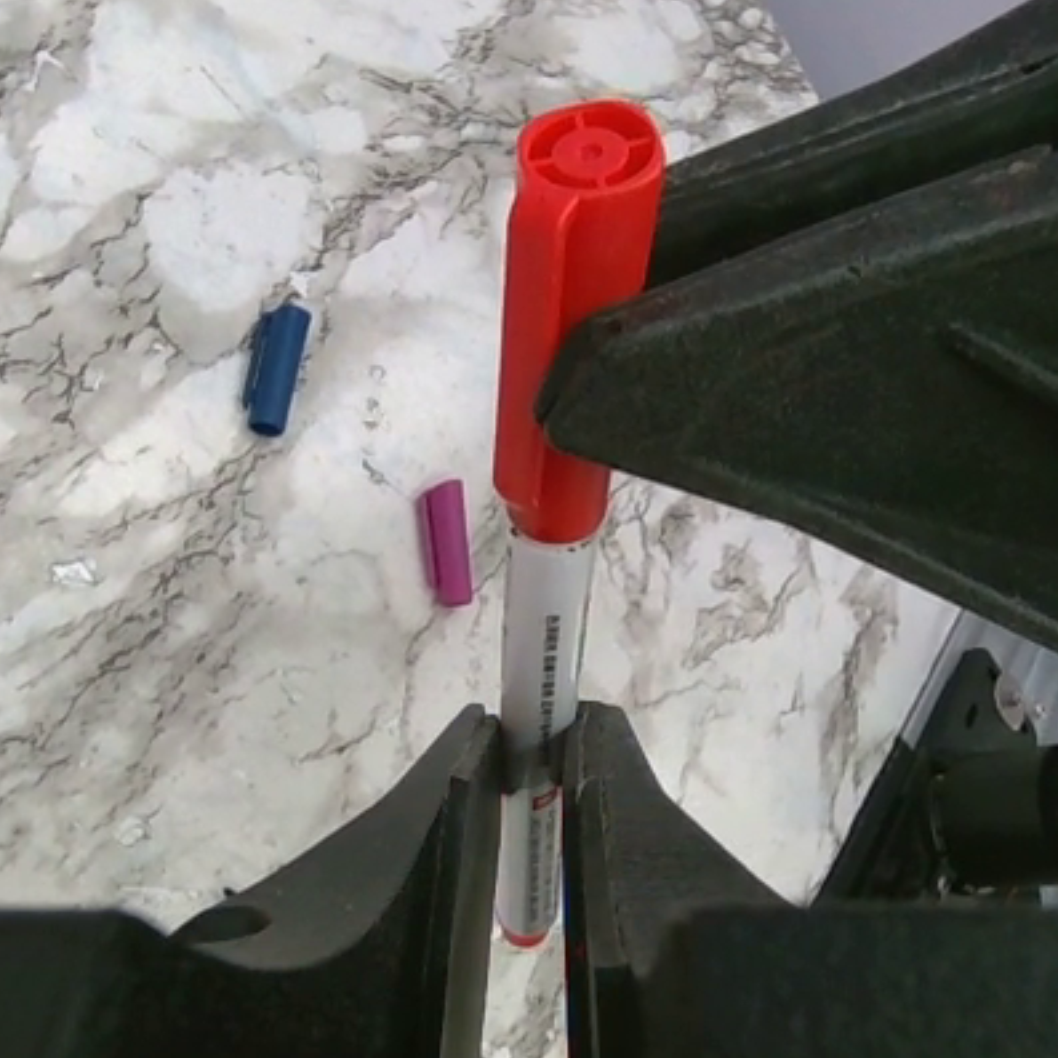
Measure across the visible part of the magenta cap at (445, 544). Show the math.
Real span ≈ 4.0 cm
Opposite edges: (439, 487), (452, 606)
Span in pixels = √((452 − 439)² + (606 − 487)²) = 120 px
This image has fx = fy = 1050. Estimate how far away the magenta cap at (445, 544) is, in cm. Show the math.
Depth = focal length × real span ÷ span in pixels = 1050 × 4.0 ÷ 120 = 35.0 cm
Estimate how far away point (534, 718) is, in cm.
13.3
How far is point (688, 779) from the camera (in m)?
0.402
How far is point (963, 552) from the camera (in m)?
0.111
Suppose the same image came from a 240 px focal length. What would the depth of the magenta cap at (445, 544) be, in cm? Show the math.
Depth = focal length × real span ÷ span in pixels = 240 × 4.0 ÷ 120 = 8.0 cm
